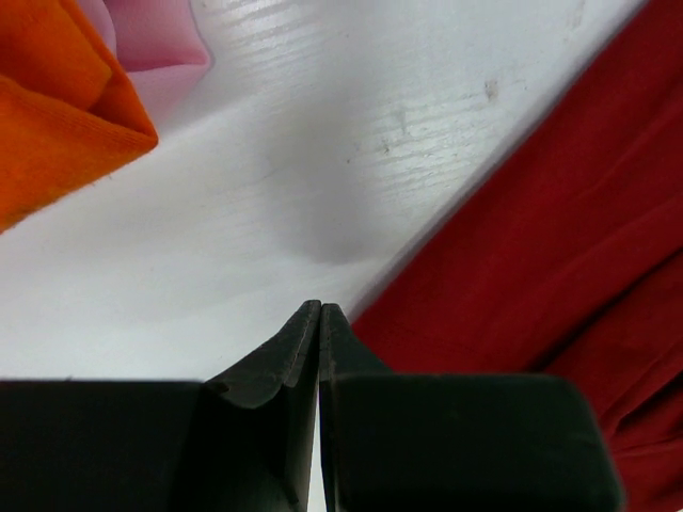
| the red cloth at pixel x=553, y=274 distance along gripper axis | 0.017 meters. |
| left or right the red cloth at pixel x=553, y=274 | Right. |
